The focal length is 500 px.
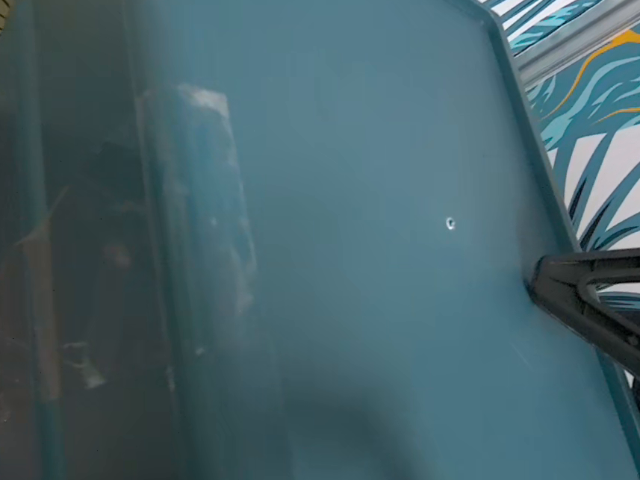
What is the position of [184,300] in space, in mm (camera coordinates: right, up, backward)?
(-21, -9, -75)

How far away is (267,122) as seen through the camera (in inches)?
4.73

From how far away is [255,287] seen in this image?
0.081 meters

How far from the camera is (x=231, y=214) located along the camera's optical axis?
8.2cm

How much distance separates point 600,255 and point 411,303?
75 mm

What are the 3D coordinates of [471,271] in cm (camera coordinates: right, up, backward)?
(4.7, -0.9, -16.3)

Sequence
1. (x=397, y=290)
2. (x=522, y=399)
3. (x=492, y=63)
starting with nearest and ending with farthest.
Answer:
(x=397, y=290) < (x=522, y=399) < (x=492, y=63)

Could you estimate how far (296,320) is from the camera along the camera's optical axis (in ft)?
0.361

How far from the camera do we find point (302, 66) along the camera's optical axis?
13.5 cm

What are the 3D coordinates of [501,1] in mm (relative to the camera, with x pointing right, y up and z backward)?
(178, 221, -507)

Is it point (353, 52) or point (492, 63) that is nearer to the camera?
point (353, 52)

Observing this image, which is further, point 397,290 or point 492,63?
point 492,63

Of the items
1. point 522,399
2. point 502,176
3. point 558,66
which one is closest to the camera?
point 522,399

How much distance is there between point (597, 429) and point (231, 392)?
0.545 ft

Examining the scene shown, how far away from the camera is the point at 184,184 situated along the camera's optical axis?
79mm

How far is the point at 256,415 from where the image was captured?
0.242ft

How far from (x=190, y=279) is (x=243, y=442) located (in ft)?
0.077

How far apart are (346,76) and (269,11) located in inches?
1.12

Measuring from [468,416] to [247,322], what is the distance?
0.086m

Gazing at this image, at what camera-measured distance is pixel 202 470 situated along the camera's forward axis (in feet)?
0.229

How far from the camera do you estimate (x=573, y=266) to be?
6.82 inches

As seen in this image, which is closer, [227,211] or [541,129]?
[227,211]
